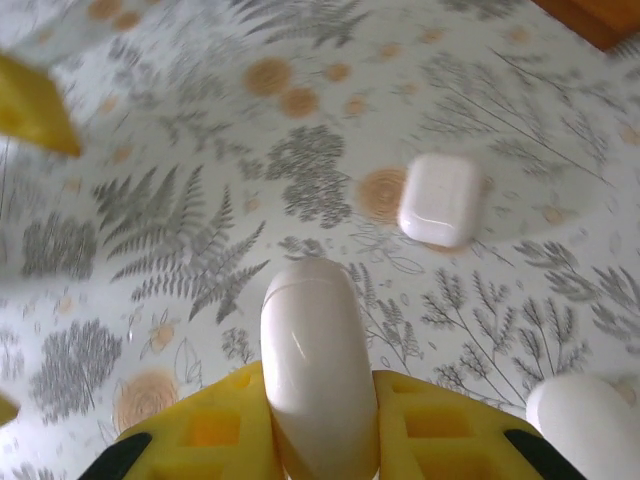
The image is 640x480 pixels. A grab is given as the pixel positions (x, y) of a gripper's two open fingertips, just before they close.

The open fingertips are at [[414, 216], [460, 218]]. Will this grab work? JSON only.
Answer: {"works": false, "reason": "too_narrow"}

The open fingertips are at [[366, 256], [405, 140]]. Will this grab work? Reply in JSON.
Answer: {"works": false, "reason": "misses"}

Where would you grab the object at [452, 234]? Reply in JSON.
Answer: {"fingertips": [[386, 195], [495, 216]]}

